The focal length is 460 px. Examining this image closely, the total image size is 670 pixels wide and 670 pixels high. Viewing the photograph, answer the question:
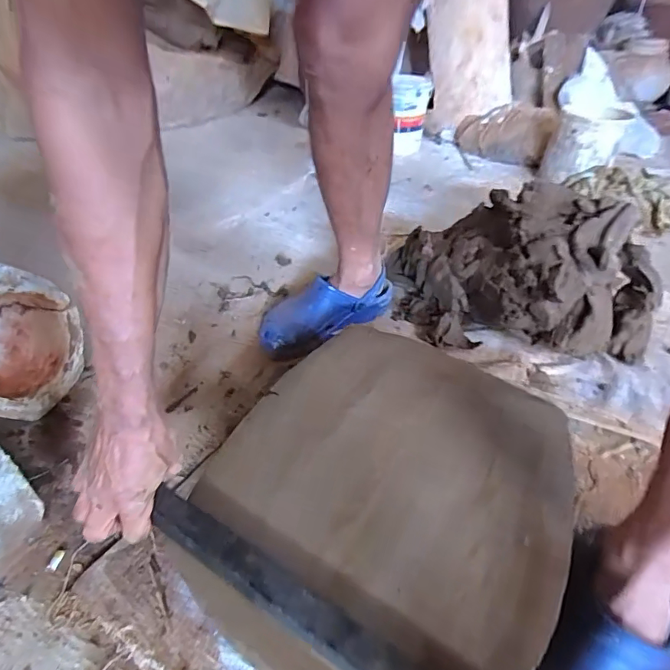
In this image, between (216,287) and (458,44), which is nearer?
(216,287)

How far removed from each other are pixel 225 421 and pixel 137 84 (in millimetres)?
461

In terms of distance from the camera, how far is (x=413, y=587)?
1.313 feet

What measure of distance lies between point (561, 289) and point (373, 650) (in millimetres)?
568

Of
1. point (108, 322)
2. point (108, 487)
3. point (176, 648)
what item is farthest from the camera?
point (176, 648)

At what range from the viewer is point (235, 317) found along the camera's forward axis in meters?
0.825

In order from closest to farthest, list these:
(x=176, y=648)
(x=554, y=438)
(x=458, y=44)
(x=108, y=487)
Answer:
(x=108, y=487) < (x=176, y=648) < (x=554, y=438) < (x=458, y=44)

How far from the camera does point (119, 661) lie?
16.29 inches

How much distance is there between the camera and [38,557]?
1.565 ft

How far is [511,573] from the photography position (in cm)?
41.4

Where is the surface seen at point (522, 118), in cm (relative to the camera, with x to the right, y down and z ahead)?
(53.8, -62.8, 145.7)

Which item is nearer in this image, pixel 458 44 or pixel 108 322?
pixel 108 322

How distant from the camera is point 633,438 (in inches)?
26.94

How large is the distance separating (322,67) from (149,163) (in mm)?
215

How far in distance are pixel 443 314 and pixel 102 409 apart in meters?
0.584

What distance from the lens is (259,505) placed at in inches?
17.42

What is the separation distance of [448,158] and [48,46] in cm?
139.4

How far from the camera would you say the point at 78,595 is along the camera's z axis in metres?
0.450

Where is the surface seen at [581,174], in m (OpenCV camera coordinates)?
(0.620, -0.404, 1.275)

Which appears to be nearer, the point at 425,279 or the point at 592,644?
the point at 592,644

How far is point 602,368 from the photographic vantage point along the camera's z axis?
0.789 m

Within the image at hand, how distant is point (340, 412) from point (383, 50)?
0.366 metres

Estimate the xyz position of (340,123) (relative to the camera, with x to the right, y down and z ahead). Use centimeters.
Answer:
(0.3, -22.4, 50.8)
